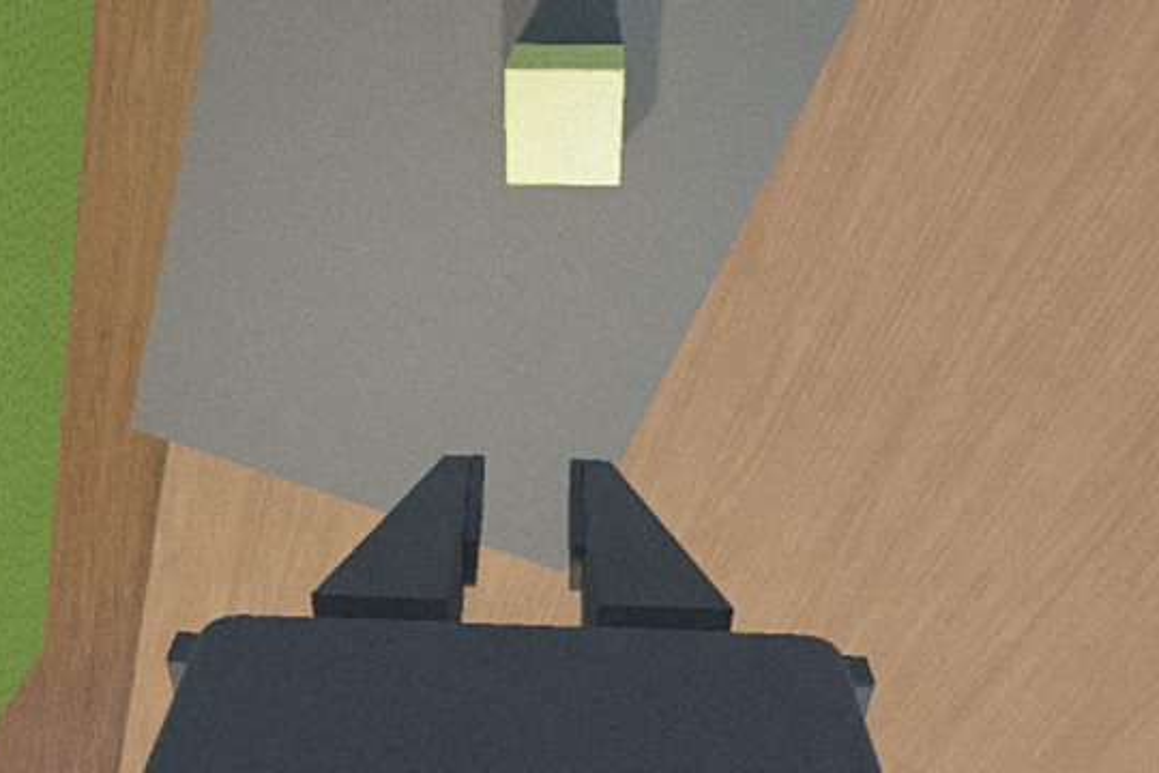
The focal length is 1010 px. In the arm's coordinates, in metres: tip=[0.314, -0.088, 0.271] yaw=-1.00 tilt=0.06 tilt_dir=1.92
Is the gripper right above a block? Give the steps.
Block: at (565, 114)
Going straight down, the gripper lands at: (573, 106)
Offset right in the picture ≈ -0.004 m
Offset up in the picture ≈ -0.004 m
Picture right, in the arm's axes = (cos(yaw), sin(yaw)) = (cos(-1.00), sin(-1.00)) = (0.540, -0.841)
Picture up, in the arm's axes = (-sin(yaw), cos(yaw)) = (0.841, 0.540)
Move = offset right × picture right + offset up × picture up = -0.004 × (0.540, -0.841) + (-0.004) × (0.841, 0.540) = (-0.006, 0.001) m
New position = tip + move = (0.314, -0.088) + (-0.006, 0.001) = (0.308, -0.087) m
Distance to move = √((-0.006)² + 0.001²) = 0.006 m
Lined up (within 0.02 m)? 0.006 < 0.02, so yes
